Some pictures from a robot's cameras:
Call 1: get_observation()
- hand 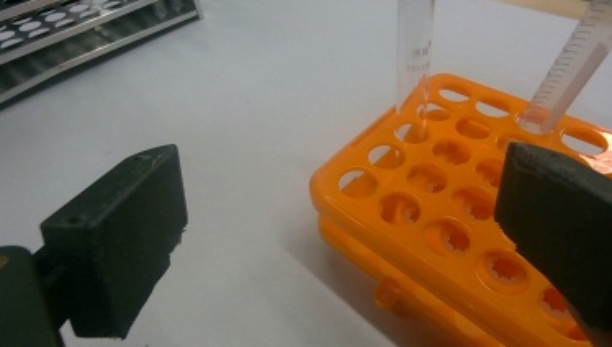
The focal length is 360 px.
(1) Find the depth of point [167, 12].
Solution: Roughly 39.1 centimetres
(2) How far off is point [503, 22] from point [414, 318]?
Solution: Roughly 31.9 centimetres
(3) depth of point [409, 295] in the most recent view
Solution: Roughly 15.3 centimetres
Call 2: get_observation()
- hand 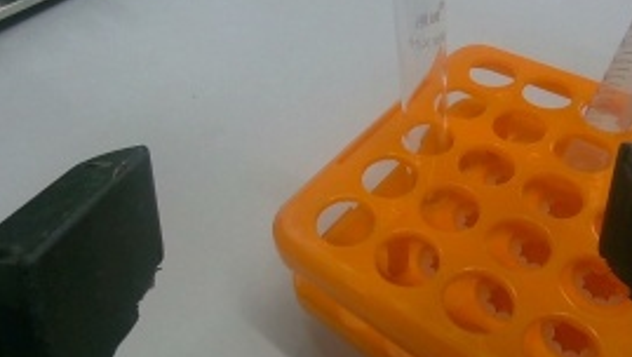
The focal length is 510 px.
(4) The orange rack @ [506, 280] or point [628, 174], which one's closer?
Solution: Point [628, 174]
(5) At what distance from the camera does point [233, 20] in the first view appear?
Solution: Roughly 40.3 centimetres
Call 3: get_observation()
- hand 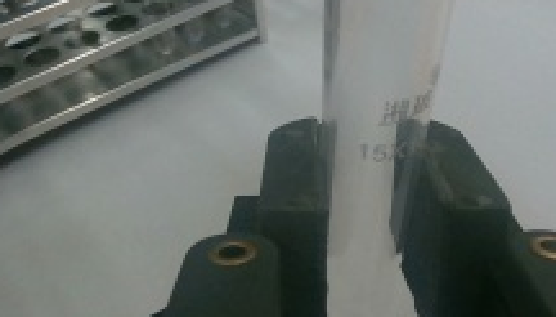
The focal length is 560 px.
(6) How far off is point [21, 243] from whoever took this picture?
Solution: Roughly 26.6 centimetres
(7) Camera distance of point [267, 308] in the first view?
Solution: Roughly 17.9 centimetres
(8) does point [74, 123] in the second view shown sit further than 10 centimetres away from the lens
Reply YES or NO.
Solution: YES
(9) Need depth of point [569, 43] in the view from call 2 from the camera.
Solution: Roughly 28.0 centimetres
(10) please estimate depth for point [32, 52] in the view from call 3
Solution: Roughly 30.7 centimetres
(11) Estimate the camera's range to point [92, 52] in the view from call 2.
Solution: Roughly 33.0 centimetres
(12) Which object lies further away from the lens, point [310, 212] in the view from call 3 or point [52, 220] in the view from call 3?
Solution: Point [52, 220] in the view from call 3
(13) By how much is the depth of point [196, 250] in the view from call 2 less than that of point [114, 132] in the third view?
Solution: 10.4 centimetres
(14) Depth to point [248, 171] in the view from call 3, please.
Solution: Roughly 28.5 centimetres
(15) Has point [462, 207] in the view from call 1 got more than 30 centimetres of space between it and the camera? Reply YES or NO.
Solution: NO
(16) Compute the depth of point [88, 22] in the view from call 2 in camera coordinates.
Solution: Roughly 35.8 centimetres
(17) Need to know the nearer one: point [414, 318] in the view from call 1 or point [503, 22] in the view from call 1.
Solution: Point [414, 318] in the view from call 1
